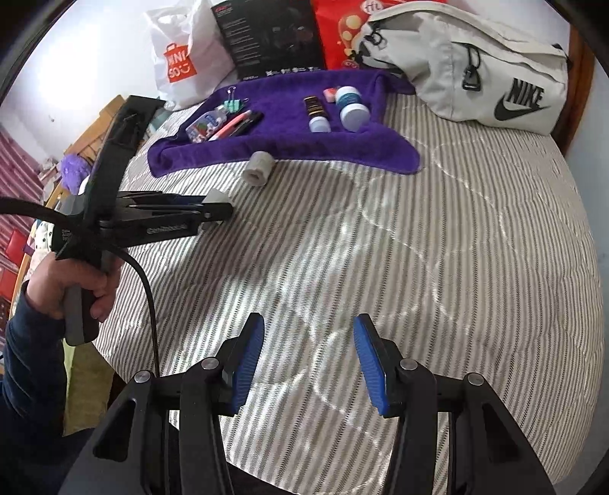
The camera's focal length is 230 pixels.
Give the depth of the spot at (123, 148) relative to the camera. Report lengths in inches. 4 in
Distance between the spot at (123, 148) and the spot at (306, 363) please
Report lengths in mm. 201 mm
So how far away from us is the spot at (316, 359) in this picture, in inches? 6 in
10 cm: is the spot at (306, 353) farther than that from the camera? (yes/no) yes
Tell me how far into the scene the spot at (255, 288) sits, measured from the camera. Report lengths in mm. 197 mm
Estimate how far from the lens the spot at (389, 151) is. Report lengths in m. 0.21 m
